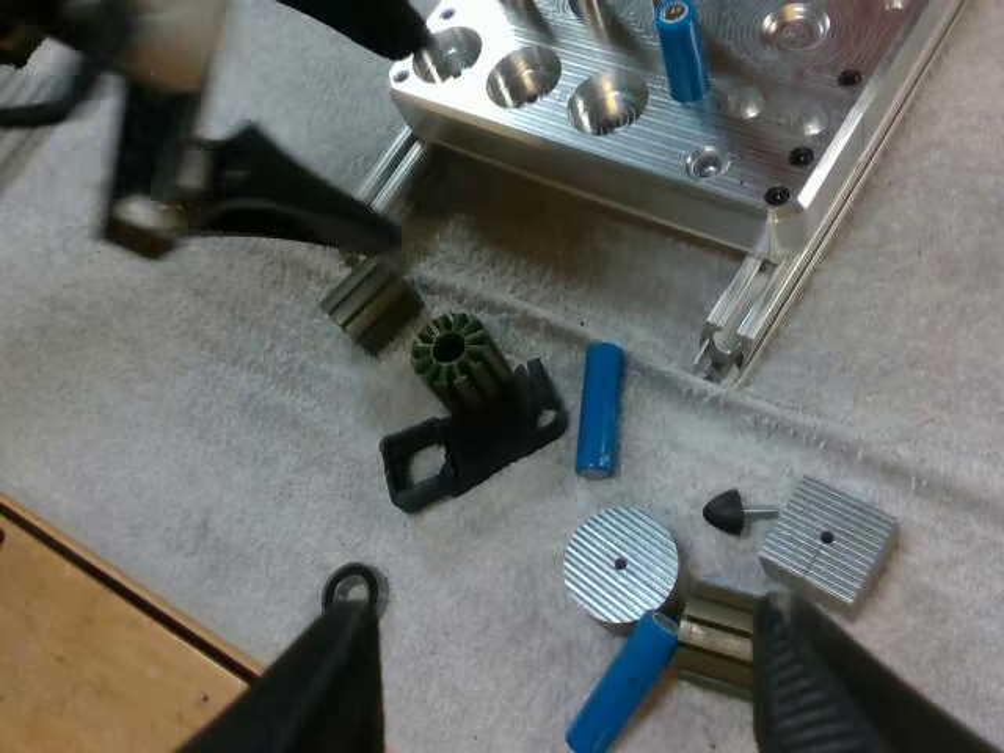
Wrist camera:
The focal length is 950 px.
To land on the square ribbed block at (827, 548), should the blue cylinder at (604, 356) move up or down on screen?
down

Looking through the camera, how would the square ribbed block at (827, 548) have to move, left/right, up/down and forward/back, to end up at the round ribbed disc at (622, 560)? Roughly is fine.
76 millimetres to the left, 9 millimetres down, 23 millimetres forward

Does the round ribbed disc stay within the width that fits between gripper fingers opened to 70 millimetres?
yes

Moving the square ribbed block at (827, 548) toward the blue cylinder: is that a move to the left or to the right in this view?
left

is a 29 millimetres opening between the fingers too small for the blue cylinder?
no

